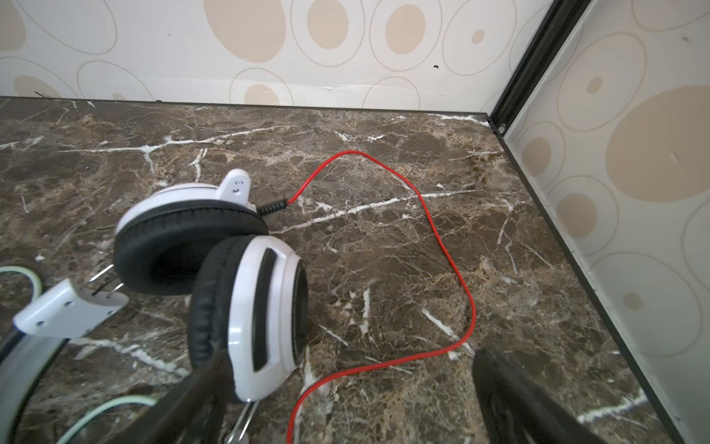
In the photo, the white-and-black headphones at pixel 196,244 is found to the left of the gripper.
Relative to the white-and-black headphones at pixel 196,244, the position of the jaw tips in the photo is lower.
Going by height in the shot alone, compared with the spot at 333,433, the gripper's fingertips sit higher.
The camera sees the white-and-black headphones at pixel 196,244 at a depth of 18 cm.
